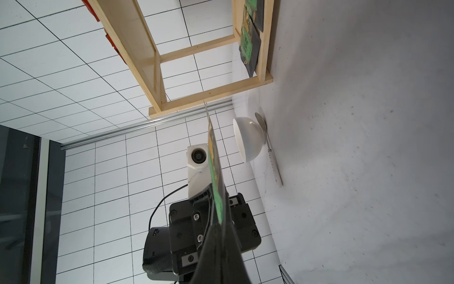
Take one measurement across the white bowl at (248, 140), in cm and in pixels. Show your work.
Real size ≈ 10.2 cm
Opposite edges: (245, 117), (255, 157)
Apparent size = √((255 − 245)² + (157 − 117)²) = 41 px
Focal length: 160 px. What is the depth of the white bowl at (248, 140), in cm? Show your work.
Depth = focal length × real size / apparent size = 160 × 10.2 / 41 = 39.8 cm
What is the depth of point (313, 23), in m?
0.16
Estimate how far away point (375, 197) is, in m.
0.14
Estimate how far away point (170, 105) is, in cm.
28.6
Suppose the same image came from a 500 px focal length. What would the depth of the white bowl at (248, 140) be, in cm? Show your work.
Depth = focal length × real size / apparent size = 500 × 10.2 / 41 = 124.4 cm
